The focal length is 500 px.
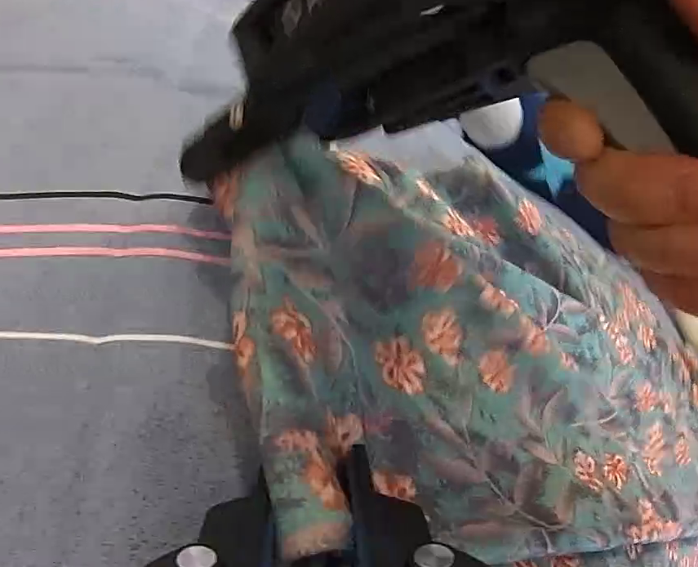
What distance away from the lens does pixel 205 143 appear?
154 millimetres

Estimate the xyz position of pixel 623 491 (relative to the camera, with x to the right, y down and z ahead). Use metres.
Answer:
(0.118, 0.084, 0.177)

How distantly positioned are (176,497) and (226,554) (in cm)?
3.6

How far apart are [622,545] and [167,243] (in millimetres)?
208

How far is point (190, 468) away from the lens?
115 mm

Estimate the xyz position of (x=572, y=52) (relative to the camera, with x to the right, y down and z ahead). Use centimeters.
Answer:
(5.6, -5.8, 10.7)

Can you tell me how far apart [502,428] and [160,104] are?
212mm

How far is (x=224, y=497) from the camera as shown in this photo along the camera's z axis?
112mm

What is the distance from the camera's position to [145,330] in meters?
0.140

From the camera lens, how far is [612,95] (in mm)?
105

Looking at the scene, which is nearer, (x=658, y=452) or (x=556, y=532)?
(x=556, y=532)

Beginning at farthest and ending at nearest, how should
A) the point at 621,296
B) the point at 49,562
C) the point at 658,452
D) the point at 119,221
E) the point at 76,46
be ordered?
the point at 621,296 → the point at 76,46 → the point at 658,452 → the point at 119,221 → the point at 49,562

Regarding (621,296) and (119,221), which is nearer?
(119,221)

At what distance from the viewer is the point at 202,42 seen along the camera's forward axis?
29.2 centimetres

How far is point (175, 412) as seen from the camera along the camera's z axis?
0.407 feet

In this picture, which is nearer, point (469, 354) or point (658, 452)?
point (469, 354)

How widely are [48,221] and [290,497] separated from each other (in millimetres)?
136

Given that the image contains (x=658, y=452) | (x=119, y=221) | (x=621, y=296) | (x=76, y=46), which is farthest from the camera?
(x=621, y=296)

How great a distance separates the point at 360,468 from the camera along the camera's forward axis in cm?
10.9

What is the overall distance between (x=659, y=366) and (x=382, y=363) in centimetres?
26.6

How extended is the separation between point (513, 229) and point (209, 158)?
163mm

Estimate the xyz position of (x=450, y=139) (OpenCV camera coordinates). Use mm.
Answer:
(70, -100, 334)

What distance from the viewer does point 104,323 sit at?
0.456 ft
